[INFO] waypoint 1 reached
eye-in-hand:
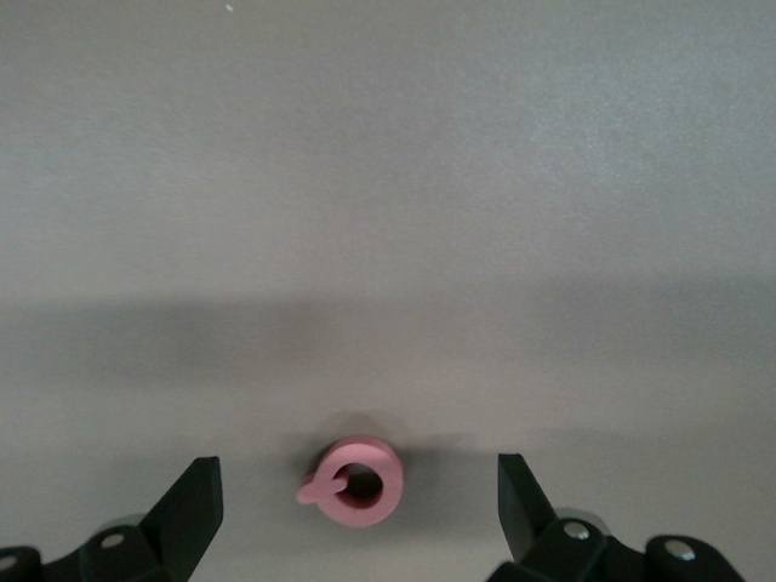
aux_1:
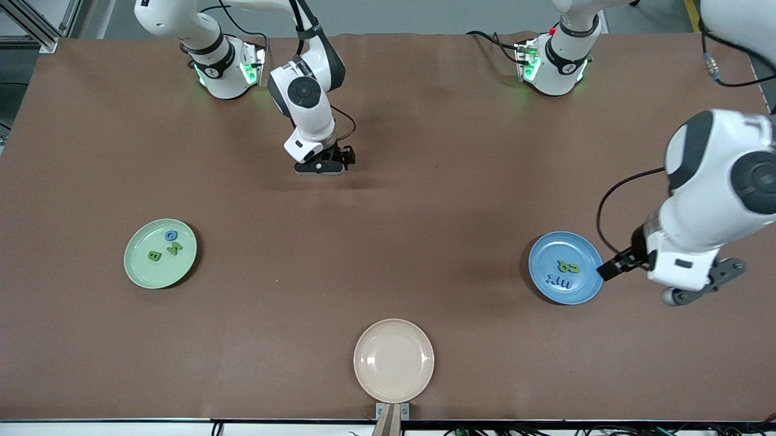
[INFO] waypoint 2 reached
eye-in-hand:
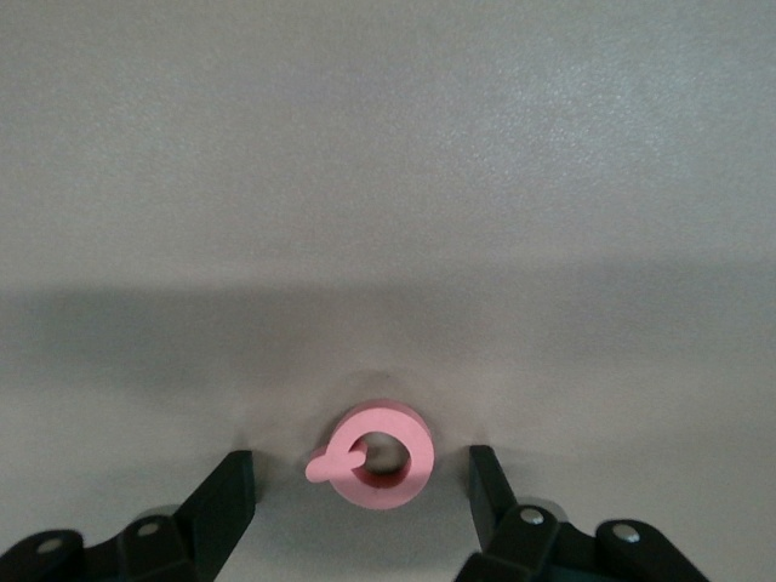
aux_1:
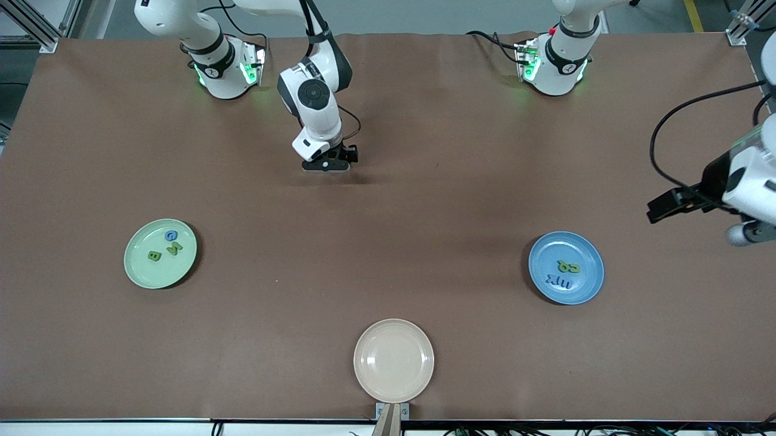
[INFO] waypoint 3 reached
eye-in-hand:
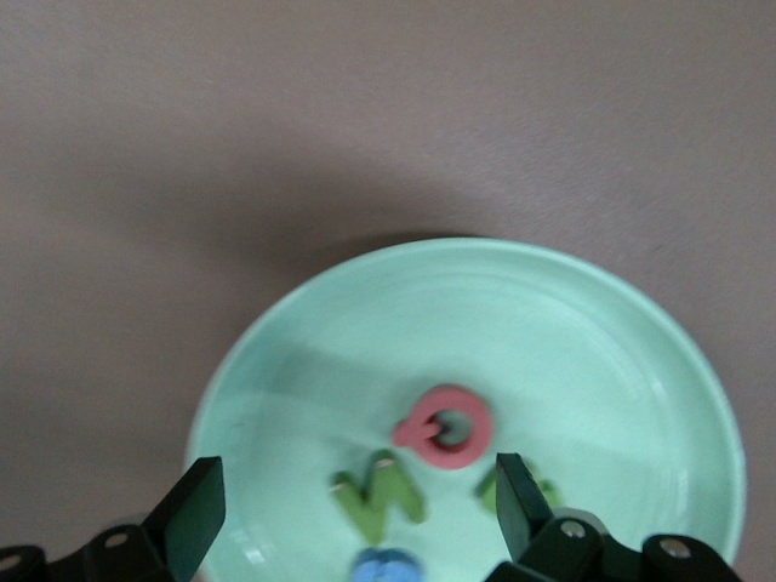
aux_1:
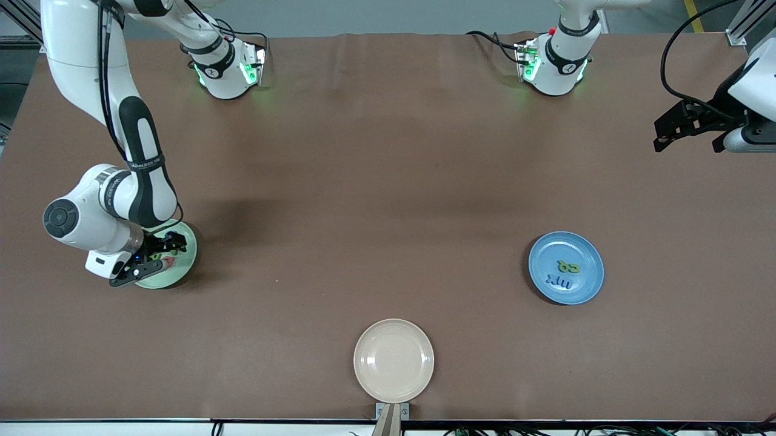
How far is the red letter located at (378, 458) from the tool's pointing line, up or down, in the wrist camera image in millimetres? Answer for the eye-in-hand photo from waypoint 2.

8 mm up in the tool frame.

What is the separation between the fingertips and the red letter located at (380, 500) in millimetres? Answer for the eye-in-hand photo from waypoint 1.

Looks like 21 mm.

